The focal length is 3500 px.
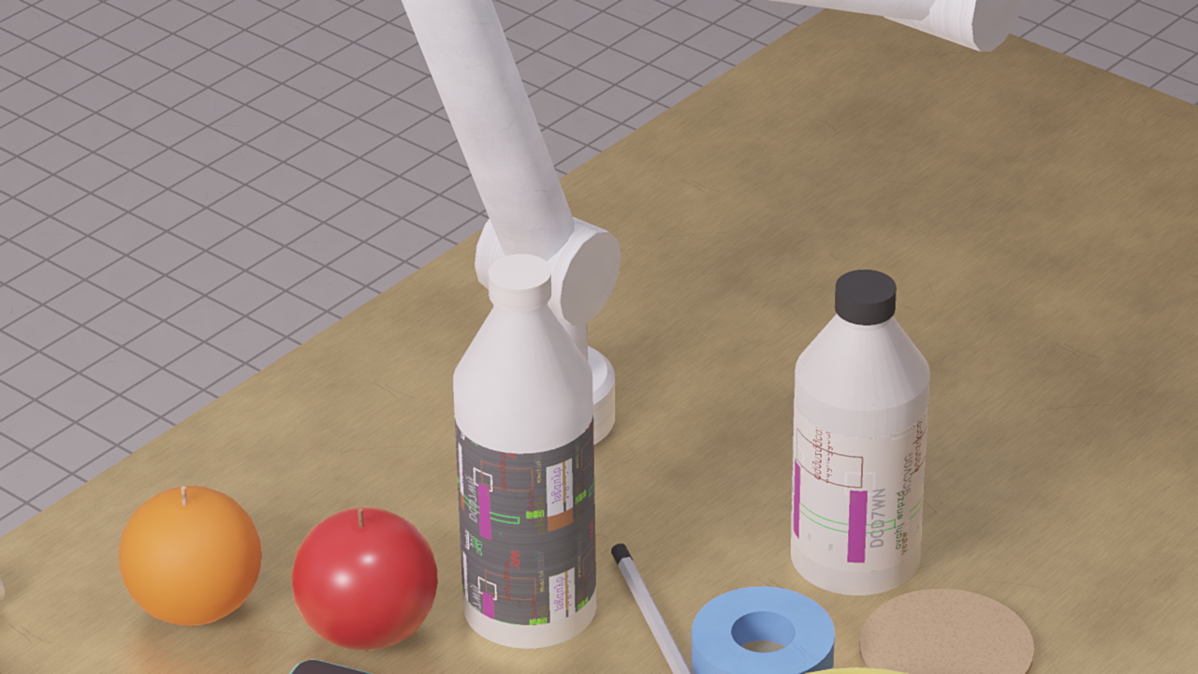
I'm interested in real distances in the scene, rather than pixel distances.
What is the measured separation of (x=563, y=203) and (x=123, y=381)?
4.310 ft

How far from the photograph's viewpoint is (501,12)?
3.57 metres

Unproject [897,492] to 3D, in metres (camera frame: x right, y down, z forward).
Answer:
(0.149, 0.078, 1.754)

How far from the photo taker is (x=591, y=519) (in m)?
1.74

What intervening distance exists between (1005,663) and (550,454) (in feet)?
0.83

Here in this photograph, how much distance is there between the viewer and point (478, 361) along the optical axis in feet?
5.51

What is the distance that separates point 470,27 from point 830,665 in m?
0.36

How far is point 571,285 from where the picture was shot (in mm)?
1820

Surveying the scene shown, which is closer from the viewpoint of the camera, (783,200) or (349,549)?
(349,549)

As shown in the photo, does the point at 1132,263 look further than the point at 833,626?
Yes

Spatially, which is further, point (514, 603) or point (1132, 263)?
point (1132, 263)

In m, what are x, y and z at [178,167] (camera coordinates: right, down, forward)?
(-0.402, -0.162, 3.338)

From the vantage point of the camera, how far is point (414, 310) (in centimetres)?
199.9

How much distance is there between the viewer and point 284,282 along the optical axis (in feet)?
10.42

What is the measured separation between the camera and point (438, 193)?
3295 mm

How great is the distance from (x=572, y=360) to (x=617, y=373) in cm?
26.3

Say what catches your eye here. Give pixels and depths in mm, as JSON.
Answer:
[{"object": "bottle", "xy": [525, 467], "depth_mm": 1689}]

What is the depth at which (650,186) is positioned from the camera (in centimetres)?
210.3
